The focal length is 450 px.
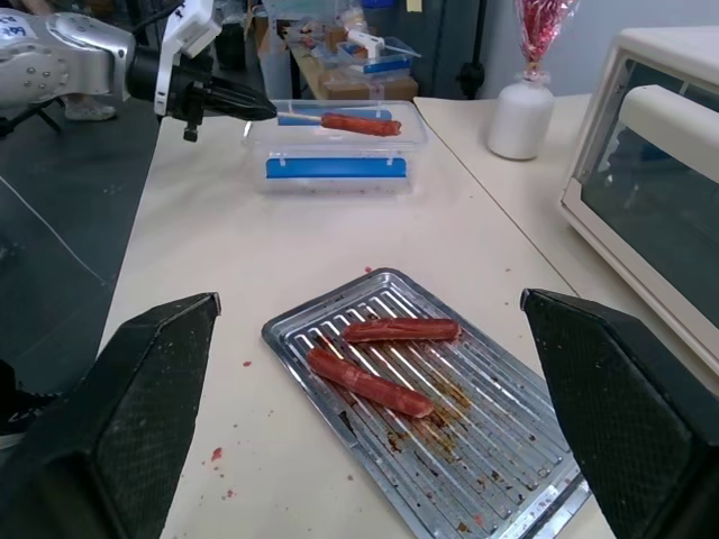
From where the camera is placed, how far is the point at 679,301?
32.9cm

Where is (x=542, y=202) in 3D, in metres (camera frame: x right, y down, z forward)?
(0.219, -0.077, 0.508)

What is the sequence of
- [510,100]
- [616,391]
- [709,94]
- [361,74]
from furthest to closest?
[361,74] > [510,100] > [709,94] > [616,391]

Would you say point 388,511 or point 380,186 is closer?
point 388,511

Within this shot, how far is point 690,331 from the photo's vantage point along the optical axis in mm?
324

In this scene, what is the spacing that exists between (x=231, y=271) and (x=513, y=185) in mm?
352

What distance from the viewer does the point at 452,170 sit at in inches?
22.22

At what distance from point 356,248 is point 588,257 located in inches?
8.92

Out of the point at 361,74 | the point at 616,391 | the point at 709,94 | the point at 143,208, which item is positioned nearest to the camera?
the point at 616,391

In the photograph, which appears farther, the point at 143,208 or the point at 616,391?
the point at 143,208

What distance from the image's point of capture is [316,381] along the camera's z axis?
29.9cm

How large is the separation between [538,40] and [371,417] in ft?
1.67

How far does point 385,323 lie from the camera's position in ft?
1.07

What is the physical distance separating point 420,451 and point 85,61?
1.327 ft

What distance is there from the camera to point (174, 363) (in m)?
0.08

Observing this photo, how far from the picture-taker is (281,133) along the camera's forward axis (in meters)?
0.54

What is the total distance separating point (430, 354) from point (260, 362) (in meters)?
0.12

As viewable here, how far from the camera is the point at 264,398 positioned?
294 mm

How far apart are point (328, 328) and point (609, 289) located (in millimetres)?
255

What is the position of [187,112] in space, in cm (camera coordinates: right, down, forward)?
(-16.3, -15.5, 43.6)

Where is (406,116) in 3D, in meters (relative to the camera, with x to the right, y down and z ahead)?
(0.070, -0.198, 0.573)

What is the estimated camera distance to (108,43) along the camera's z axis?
378 millimetres

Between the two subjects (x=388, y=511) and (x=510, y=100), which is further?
(x=510, y=100)
